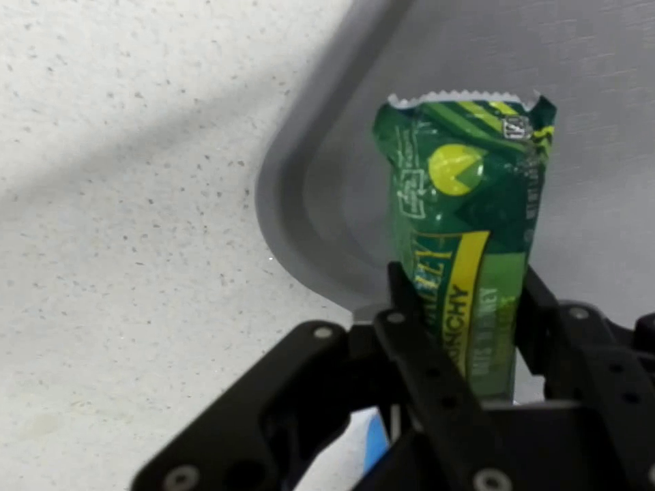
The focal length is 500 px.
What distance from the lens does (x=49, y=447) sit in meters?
0.348

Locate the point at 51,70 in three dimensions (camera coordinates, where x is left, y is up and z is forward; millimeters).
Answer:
(118, 75, 223)

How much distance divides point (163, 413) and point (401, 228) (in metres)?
0.249

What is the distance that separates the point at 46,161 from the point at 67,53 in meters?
0.054

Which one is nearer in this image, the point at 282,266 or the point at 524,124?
the point at 524,124

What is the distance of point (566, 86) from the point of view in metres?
0.205

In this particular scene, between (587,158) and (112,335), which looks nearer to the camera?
(587,158)

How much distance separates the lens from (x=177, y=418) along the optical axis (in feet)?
1.073

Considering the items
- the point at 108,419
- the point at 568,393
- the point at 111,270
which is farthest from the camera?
the point at 108,419

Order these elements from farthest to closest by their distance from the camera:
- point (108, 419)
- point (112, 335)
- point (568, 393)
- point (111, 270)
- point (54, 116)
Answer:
point (108, 419)
point (112, 335)
point (111, 270)
point (54, 116)
point (568, 393)

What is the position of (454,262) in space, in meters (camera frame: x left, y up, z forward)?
(-0.034, -0.004, 0.131)

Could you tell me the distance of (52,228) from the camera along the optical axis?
10.36 inches

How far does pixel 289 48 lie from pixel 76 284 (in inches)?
6.76

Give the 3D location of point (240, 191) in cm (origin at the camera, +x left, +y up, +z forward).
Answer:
(4.2, 2.6, 24.5)

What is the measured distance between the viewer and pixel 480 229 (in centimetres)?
12.5

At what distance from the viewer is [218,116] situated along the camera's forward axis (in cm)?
22.7

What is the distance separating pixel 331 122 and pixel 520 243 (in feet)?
0.383

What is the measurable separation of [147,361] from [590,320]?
258 mm

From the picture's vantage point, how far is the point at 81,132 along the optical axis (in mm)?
236

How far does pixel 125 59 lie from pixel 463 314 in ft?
0.580

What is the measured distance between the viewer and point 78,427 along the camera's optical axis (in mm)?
337

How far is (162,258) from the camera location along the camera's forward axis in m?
0.267

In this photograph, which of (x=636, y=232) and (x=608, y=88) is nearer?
(x=608, y=88)
